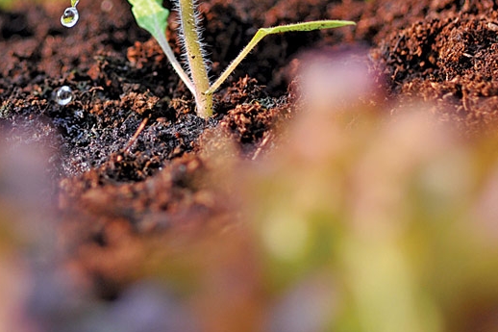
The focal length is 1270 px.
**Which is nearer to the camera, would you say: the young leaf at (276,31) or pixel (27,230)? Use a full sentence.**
Measured from the camera, the closer of the young leaf at (276,31) and pixel (27,230) is pixel (27,230).

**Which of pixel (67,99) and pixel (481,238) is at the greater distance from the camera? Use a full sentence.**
Of pixel (67,99) and pixel (481,238), the one with the larger depth is pixel (67,99).

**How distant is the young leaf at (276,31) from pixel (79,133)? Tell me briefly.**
Pixel (79,133) and the young leaf at (276,31) are 60mm apart.

